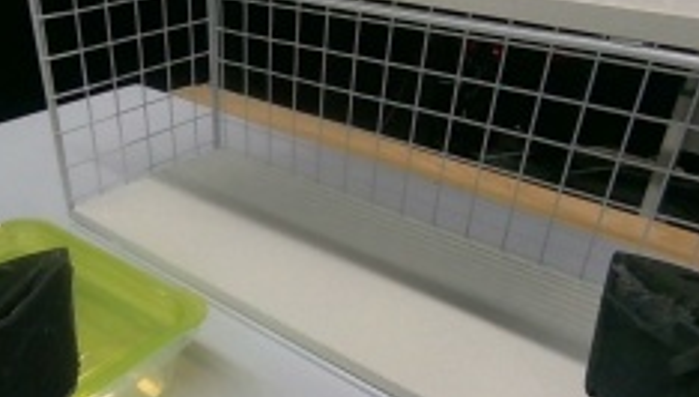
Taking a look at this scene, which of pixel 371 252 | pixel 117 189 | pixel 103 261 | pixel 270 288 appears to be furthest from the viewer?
pixel 117 189

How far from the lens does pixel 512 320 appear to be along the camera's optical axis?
1.228 ft

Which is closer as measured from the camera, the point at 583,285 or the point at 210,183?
the point at 583,285

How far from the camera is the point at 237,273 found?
1.304ft

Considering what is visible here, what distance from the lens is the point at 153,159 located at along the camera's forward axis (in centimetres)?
54.1

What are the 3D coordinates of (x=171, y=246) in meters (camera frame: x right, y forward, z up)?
(-0.118, 0.420, -0.031)

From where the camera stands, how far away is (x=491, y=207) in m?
0.509

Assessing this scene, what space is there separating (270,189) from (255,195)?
1.6cm

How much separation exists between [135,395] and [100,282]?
0.071 meters

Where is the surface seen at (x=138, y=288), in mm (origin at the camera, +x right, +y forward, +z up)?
(-110, 328, -47)

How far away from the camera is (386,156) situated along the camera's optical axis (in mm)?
574

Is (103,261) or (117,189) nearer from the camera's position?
(103,261)

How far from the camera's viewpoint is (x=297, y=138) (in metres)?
0.593

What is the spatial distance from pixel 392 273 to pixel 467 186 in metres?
0.154

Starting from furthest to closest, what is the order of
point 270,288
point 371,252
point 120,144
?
point 120,144 → point 371,252 → point 270,288

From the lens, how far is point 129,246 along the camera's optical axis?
0.424 metres

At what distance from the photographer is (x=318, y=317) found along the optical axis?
1.191ft

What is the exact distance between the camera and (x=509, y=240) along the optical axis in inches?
18.23

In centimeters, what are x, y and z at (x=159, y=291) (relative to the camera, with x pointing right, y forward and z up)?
(-9.8, 32.4, -4.8)

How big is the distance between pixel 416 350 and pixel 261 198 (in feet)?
0.633

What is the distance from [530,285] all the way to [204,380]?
0.205 meters

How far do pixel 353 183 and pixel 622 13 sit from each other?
0.320 m

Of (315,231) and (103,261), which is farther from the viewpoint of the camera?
(315,231)
